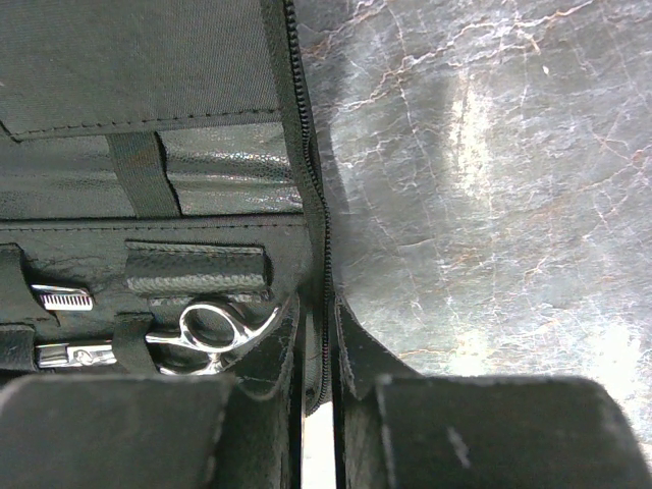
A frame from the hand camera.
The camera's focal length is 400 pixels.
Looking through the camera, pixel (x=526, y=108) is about 11.1 cm away.
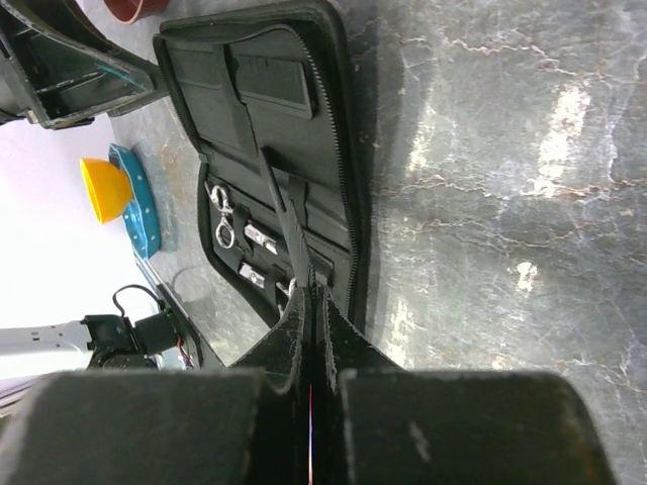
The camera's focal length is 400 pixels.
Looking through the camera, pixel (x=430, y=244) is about 17.8 cm away.
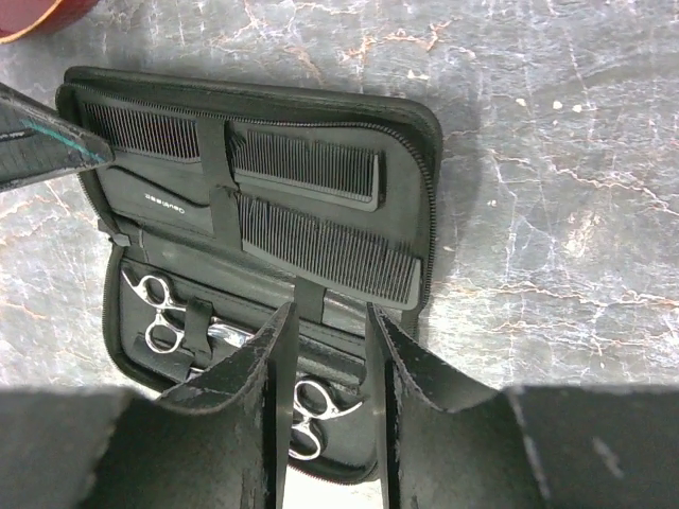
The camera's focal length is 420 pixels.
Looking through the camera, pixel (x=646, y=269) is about 16.3 cm away.
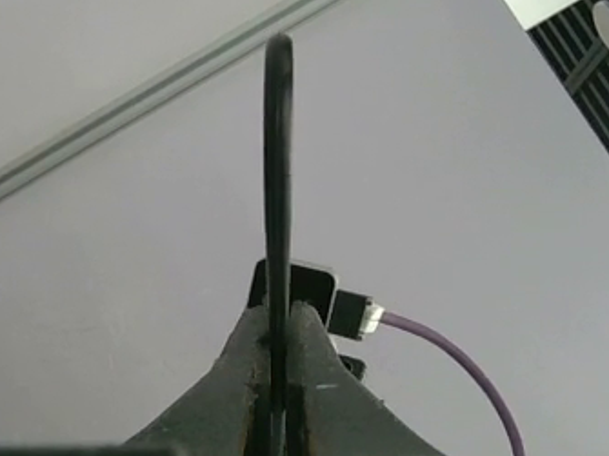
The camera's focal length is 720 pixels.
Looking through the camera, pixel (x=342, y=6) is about 89.5 cm away.
